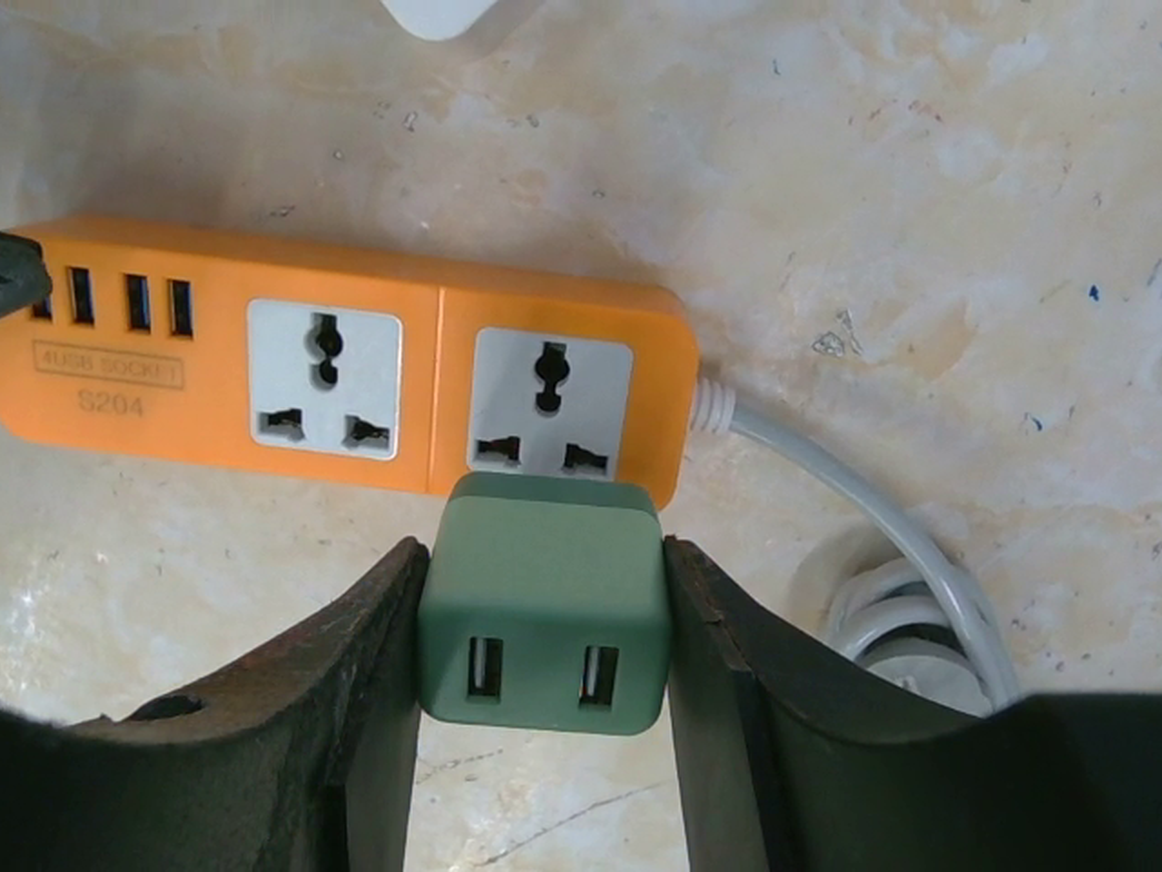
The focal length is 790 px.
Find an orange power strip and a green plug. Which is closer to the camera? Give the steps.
Orange power strip: pixel (231, 349), depth ≈ 17.0 cm
Green plug: pixel (540, 622), depth ≈ 11.9 cm
Comparison: 11.9 < 17.0
Closer: green plug
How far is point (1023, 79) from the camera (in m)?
0.173
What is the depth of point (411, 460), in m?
0.178
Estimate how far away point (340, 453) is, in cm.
17.8
